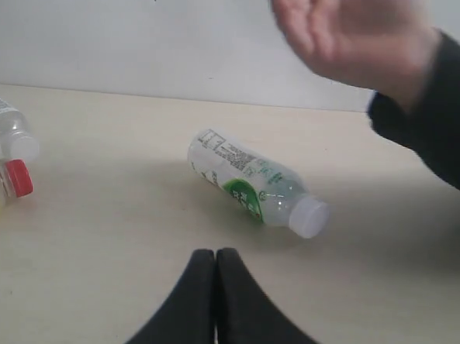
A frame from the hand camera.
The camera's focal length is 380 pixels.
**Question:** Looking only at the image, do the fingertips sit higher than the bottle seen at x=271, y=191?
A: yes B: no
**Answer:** B

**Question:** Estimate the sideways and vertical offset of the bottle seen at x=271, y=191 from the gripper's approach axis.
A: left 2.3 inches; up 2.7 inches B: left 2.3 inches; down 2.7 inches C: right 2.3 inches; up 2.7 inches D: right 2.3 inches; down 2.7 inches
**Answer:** D

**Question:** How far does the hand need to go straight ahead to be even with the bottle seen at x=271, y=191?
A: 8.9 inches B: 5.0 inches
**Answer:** A

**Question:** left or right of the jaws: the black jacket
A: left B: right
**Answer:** B

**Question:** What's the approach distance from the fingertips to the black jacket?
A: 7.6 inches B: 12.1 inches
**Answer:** A

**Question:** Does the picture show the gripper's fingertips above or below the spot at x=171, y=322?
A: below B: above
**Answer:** B

